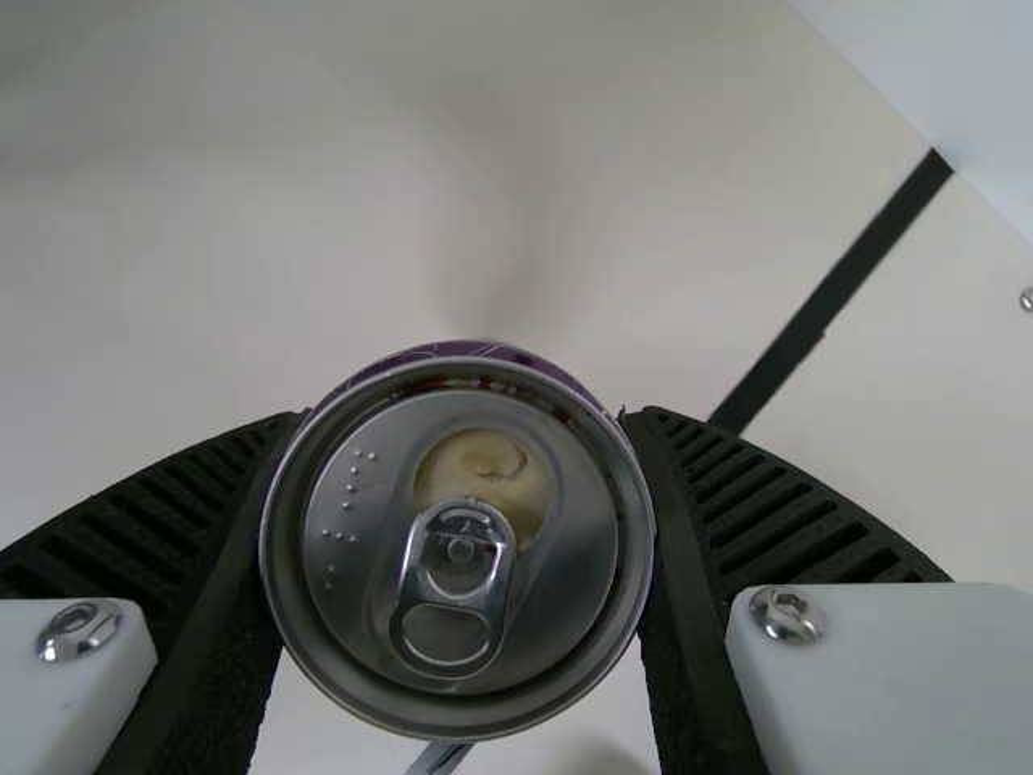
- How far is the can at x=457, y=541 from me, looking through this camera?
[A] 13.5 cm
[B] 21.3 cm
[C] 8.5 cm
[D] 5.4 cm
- [C] 8.5 cm
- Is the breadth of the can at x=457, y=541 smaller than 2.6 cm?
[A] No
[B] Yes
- [A] No
